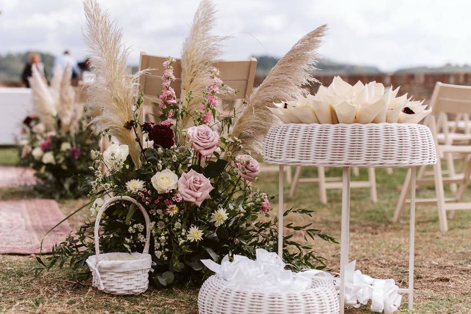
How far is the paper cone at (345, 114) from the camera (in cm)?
189.6
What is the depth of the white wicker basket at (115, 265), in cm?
219.3
